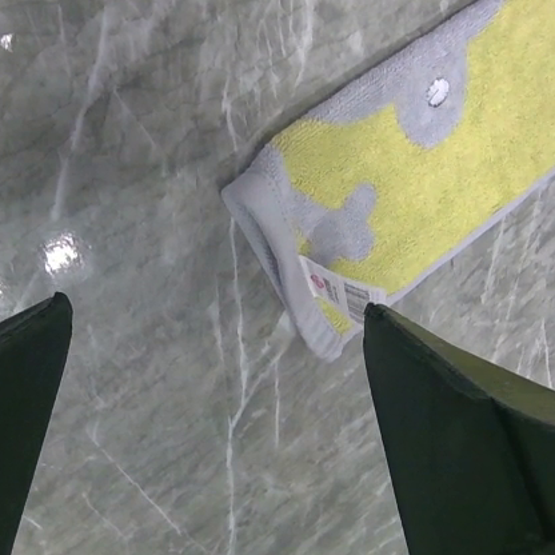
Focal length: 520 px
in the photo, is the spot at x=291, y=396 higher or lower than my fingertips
lower

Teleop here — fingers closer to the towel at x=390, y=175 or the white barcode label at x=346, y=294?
white barcode label

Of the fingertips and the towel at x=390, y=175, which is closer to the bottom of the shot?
the fingertips

